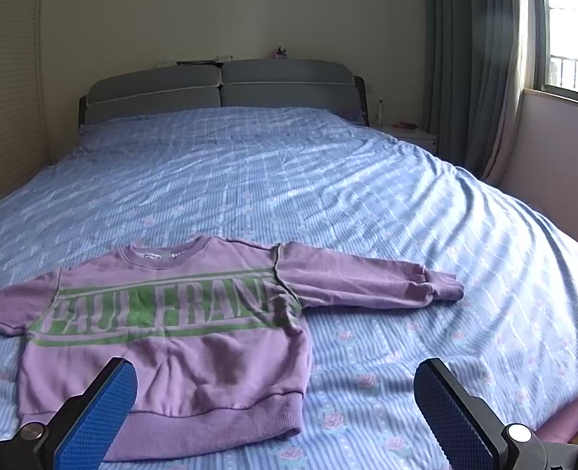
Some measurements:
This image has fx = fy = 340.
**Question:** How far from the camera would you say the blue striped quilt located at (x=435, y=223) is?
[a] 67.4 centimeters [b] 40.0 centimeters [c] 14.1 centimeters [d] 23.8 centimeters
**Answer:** a

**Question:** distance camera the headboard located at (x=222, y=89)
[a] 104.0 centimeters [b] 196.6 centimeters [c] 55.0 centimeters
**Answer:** b

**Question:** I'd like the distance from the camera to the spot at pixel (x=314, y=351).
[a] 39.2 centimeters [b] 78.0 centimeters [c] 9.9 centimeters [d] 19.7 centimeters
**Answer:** a

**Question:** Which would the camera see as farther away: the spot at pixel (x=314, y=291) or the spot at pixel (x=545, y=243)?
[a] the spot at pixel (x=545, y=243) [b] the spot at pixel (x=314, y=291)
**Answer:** a

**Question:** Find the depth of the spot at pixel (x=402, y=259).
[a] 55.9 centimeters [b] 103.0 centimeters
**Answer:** a

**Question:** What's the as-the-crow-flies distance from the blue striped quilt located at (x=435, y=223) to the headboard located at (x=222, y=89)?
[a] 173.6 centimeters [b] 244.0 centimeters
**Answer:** a

